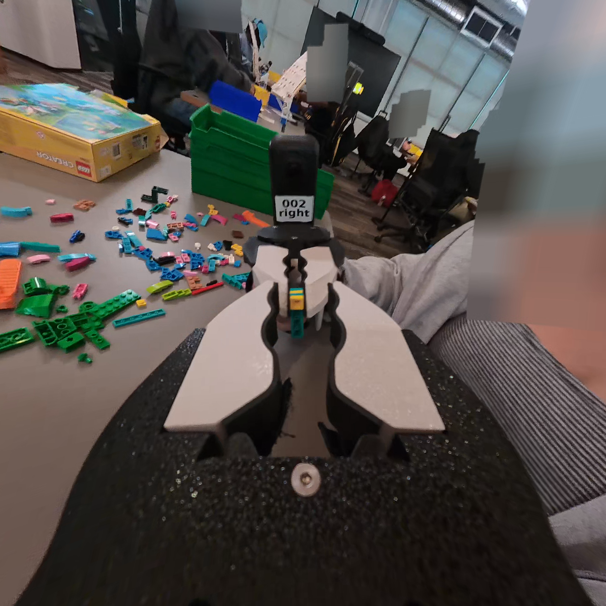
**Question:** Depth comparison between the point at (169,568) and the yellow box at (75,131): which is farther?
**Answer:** The yellow box at (75,131), it's more distant.

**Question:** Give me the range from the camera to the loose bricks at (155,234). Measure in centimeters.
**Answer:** It's 37.5 centimeters away.

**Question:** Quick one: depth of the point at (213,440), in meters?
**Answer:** Its depth is about 0.062 meters.

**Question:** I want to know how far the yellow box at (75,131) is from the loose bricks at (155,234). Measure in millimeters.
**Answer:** I get 214 millimeters.

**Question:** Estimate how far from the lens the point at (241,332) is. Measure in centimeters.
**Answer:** 9.2 centimeters.

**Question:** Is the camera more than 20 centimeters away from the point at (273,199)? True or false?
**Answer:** True.

